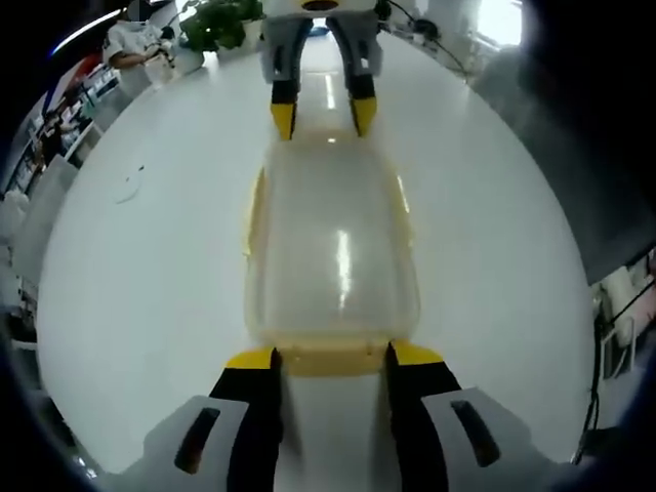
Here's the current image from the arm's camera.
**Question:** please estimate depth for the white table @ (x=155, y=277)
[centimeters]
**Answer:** 14.2 cm or so.

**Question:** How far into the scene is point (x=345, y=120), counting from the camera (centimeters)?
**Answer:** Point (x=345, y=120) sits about 21.5 cm away.

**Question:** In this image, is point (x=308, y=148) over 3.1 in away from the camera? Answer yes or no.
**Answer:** Yes

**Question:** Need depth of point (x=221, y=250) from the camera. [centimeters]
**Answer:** Depth: 15.1 cm.

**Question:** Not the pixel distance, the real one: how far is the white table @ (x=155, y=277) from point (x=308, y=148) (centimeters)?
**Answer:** Roughly 18.7 cm.

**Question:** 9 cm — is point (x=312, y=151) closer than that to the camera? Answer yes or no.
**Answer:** No

